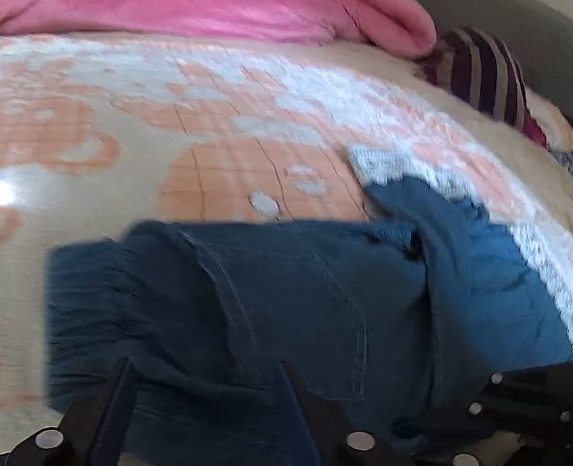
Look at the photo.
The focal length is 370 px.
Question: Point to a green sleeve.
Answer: This image doesn't seem to have a green sleeve in it.

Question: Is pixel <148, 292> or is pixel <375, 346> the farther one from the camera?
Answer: Pixel <375, 346>.

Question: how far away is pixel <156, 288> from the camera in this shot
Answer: It's about 161 millimetres away.

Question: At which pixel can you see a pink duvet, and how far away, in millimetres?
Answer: <185, 0>, 722 millimetres

